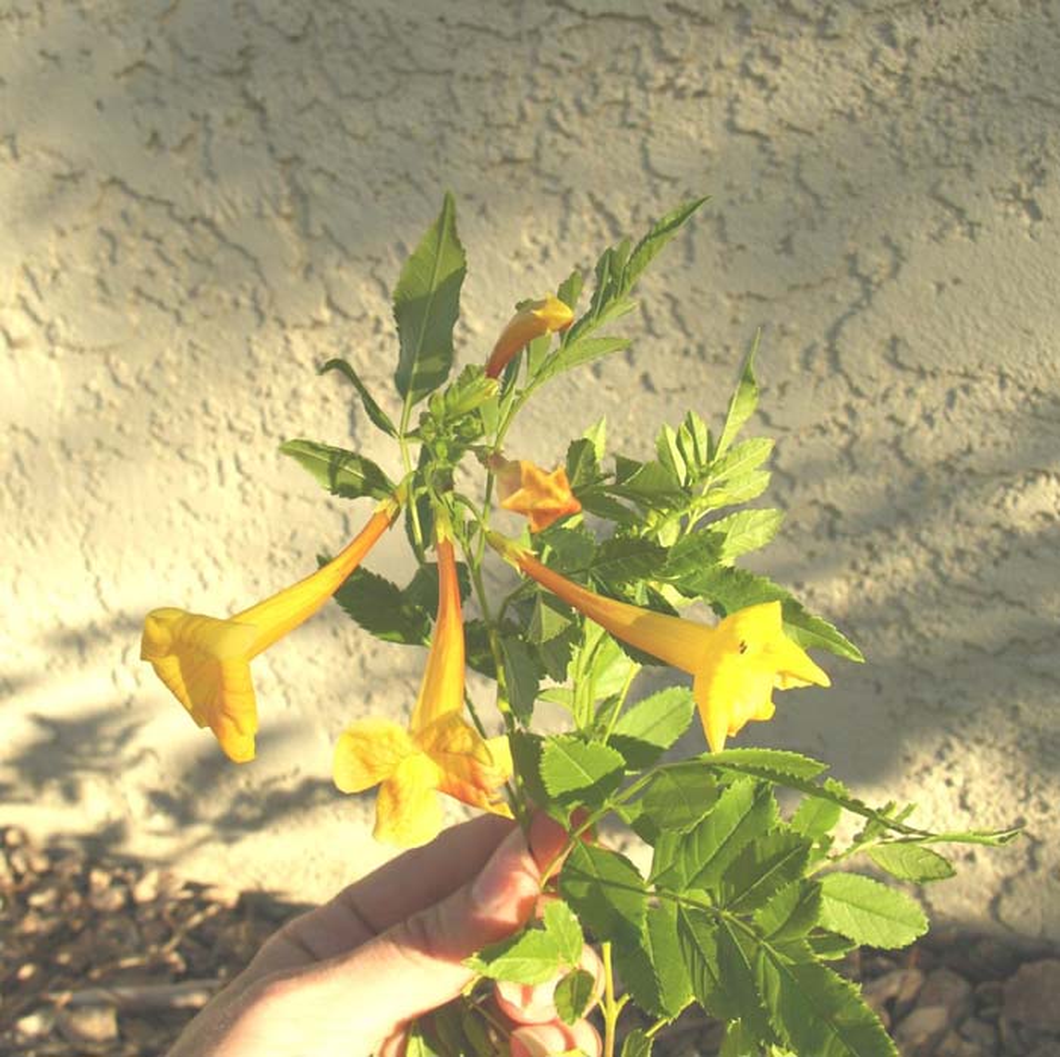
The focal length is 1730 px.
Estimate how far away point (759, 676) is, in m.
0.33
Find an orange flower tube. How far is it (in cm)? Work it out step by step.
Position in the image: (697, 648)
Edges: (488, 536), (827, 685)
Span in the image = √((827 − 488)² + (685 − 536)²) = 370 px
Physical span ≈ 7.0 cm
Depth = focal length × physical span ÷ span in the image = 1730 × 7.0 ÷ 370 = 32.7 cm
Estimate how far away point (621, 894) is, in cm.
35.2
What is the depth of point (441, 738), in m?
0.33
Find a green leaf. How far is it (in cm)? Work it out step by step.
Position in the image: (429, 306)
Edges: (414, 403), (447, 194)
Span in the image = √((447 − 414)² + (403 − 194)²) = 212 px
Physical span ≈ 4.3 cm
Depth = focal length × physical span ÷ span in the image = 1730 × 4.3 ÷ 212 = 35.1 cm
